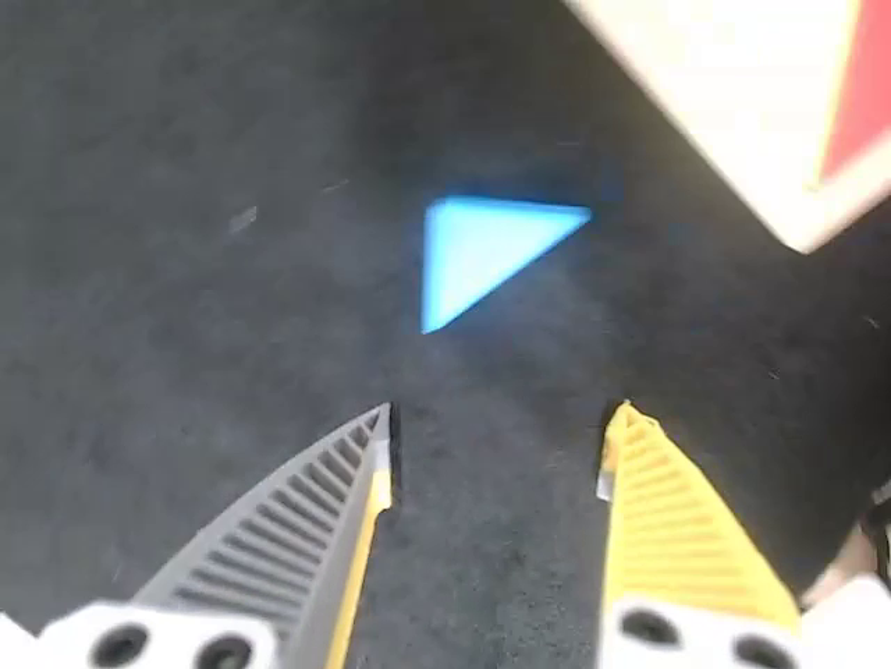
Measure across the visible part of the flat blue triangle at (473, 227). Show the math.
True size ≈ 2.6 cm
Edge pixels: (451, 196), (510, 277)
Size in the image = sqrt((510 - 451)^2 + (277 - 196)^2) = 100 px
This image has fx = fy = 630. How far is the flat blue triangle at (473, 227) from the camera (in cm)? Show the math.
Depth = focal length * true size / size in the image = 630 * 2.6 / 100 = 16.4 cm
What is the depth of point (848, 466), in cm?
18.3
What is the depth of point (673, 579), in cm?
8.3
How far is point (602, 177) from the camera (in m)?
0.16
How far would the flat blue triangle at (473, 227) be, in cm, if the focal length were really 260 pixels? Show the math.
Depth = focal length * true size / size in the image = 260 * 2.6 / 100 = 6.8 cm
